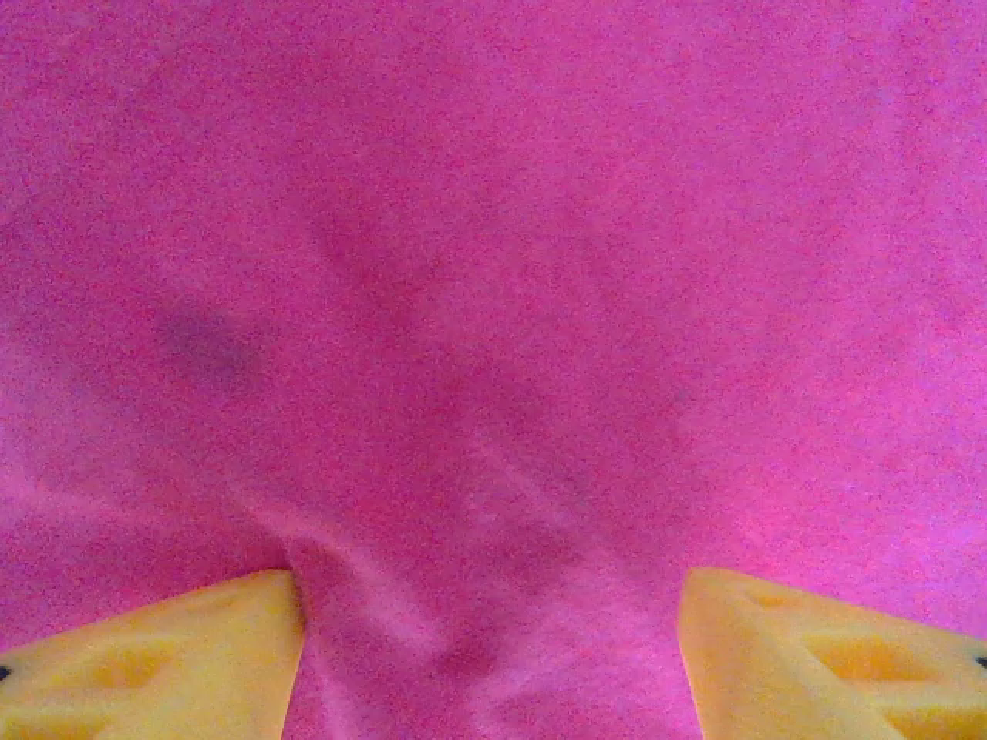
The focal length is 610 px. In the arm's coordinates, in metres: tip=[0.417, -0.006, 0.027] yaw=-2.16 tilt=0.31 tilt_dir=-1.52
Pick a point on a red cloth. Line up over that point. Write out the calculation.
Red cloth: at (488, 316)
Going straight down, the gripper lands at: (480, 578)
Offset right in the image ≈ 0.001 m
Offset up in the image ≈ 0.043 m
Image right, in the arm's axes = (cos(yaw), sin(yaw)) = (cos(-2.16), sin(-2.16)) = (-0.556, -0.831)
Image up, in the arm's axes = (-sin(yaw), cos(yaw)) = (0.831, -0.556)
Move = offset right · image right + offset up · image up = 0.001 · (-0.556, -0.831) + 0.043 · (0.831, -0.556) = (0.035, -0.025) m
Goal = tip + move = (0.417, -0.006) + (0.035, -0.025) = (0.452, -0.031) m
Length of the move = √(0.035² + (-0.025)²) = 0.043 m
Lined up before moving (within 0.02 m)? 0.043 ≥ 0.02, so no
